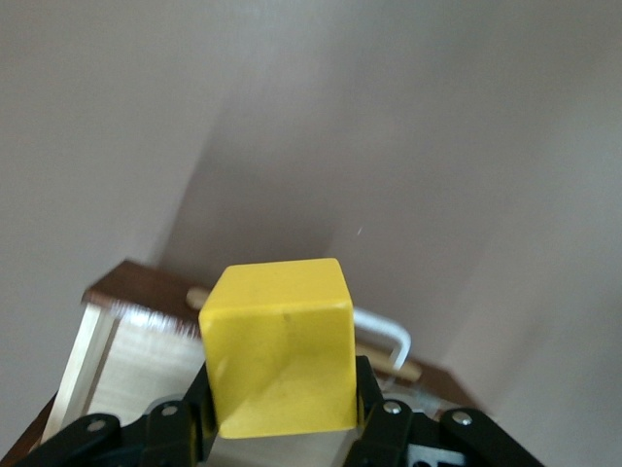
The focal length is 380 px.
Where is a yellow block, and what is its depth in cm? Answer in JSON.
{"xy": [277, 320], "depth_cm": 11.9}
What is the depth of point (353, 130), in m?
0.407
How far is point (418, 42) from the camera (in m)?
0.389
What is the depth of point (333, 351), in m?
0.122
